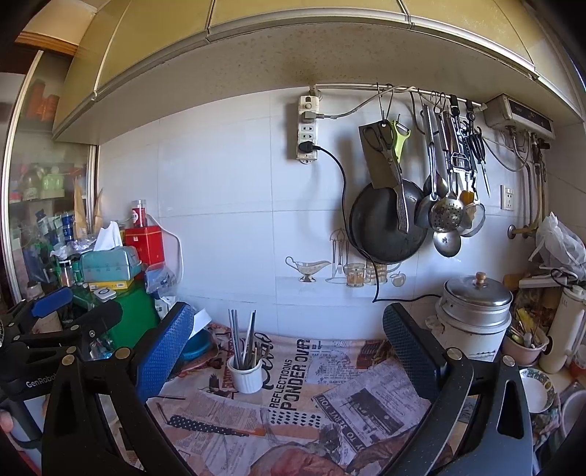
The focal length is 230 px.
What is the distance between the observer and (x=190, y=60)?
0.366m

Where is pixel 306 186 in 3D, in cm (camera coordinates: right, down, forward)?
(5.6, -15.8, 63.2)

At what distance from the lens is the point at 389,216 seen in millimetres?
528

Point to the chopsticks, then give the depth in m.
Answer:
(246,349), 0.572 m

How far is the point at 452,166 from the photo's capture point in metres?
0.447

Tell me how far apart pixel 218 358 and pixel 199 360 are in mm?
75

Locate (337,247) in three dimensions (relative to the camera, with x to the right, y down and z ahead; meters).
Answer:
(0.149, 0.017, 0.647)

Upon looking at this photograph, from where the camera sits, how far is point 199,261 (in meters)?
0.737

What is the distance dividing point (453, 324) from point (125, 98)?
43.70 inches

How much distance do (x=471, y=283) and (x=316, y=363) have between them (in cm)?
52.7

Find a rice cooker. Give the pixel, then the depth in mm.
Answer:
(472,315), 388 mm

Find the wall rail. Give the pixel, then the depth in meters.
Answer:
[401, 88], 0.448 meters

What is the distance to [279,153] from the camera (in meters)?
0.628

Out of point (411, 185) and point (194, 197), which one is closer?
point (411, 185)

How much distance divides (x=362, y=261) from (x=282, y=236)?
0.813ft

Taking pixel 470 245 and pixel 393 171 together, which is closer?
pixel 393 171

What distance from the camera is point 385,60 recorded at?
1.249ft

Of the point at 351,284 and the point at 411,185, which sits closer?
the point at 411,185

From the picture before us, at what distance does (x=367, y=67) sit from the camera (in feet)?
1.398

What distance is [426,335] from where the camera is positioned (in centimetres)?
8.4
